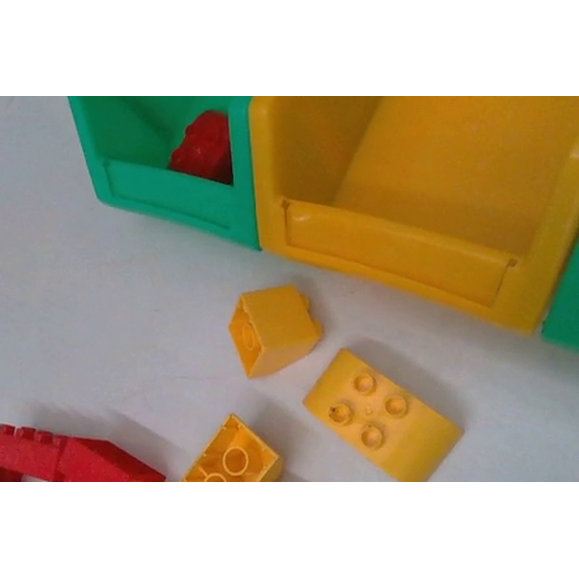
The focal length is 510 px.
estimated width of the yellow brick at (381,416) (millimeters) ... 31
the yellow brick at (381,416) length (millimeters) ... 60
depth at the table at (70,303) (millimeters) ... 344
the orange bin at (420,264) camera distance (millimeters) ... 194
